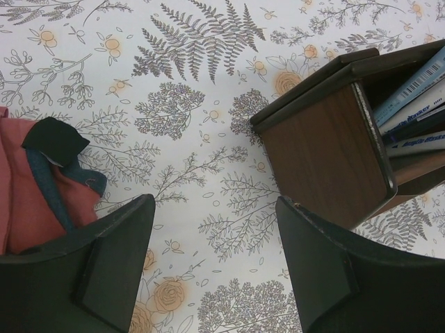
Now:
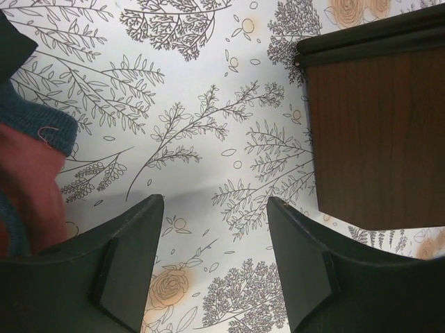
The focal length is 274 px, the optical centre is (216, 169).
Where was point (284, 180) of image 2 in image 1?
[257, 214]
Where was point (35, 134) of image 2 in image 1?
[84, 183]
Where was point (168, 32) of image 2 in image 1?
[162, 126]
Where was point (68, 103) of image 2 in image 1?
[105, 170]
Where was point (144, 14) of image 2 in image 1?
[148, 119]
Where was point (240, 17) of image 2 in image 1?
[207, 110]
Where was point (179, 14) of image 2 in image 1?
[168, 116]
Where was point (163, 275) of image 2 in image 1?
[164, 284]
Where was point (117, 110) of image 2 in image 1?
[132, 172]
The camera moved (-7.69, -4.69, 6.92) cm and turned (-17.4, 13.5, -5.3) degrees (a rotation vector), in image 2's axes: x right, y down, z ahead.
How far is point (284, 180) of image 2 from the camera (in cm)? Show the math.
Match in image 1: (257, 214)
Lens distortion: small
Corrected for the turn = (257, 214) rotated by (17.4, -13.5, 5.3) degrees = (191, 130)
Parallax in x = 191 − 284 = -93 px
Pixels from centre = 191 − 216 = -25 px
Depth = (focal length × move right − pixels from centre × move ahead) ÷ parallax = (274 × (-7.69) − (-25) × 6.92) ÷ (-93) = (-2107.06 − (-173)) ÷ (-93) = -1934.06 ÷ (-93) = 20.8 cm
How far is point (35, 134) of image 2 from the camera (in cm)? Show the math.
Match in image 1: (84, 183)
Lens distortion: small
Corrected for the turn = (84, 183) rotated by (17.4, -13.5, 5.3) degrees = (-13, 74)
Parallax in y = 74 − 134 = -60 px
Pixels from centre = 74 − 169 = -95 px
Depth = (focal length × move down − pixels from centre × move ahead) ÷ parallax = (274 × (-4.69) − (-95) × 6.92) ÷ (-60) = (-1285.06 − (-657.4)) ÷ (-60) = -627.66 ÷ (-60) = 10.5 cm
